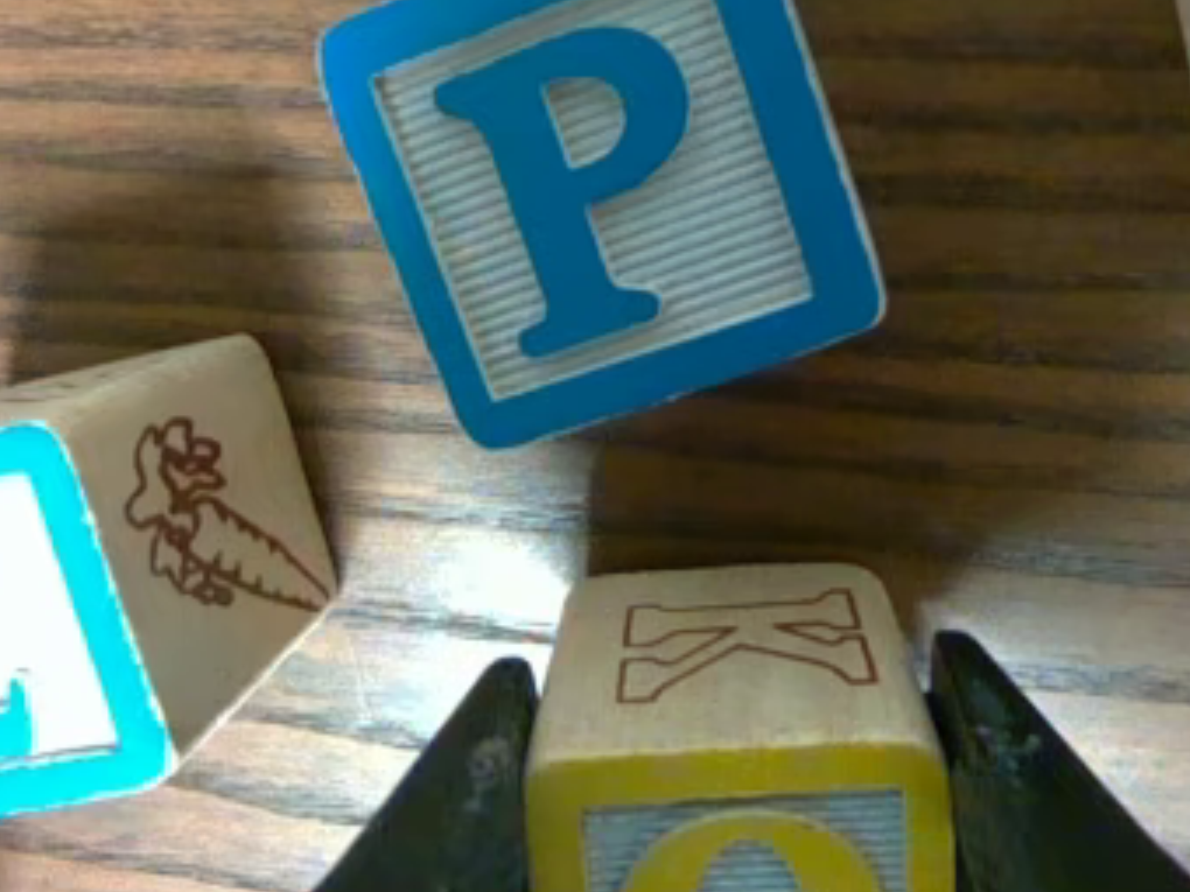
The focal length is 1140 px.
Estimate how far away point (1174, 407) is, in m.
0.10
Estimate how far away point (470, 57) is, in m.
0.07
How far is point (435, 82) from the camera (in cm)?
7.1
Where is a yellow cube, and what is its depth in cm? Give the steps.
Position in the image: (736, 799)
Endpoints: (530, 767), (943, 767)
Span in pixels = 943 - 530 = 413 px
Real span ~ 2.8 cm
Distance = focal length * real span / span in pixels = 1140 * 2.8 / 413 = 7.7 cm
